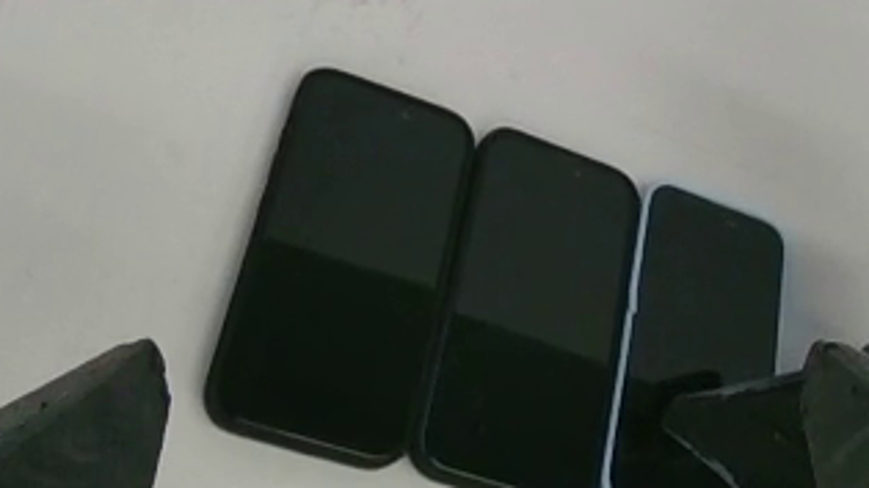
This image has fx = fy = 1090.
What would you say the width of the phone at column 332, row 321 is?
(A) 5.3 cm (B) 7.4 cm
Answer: (B) 7.4 cm
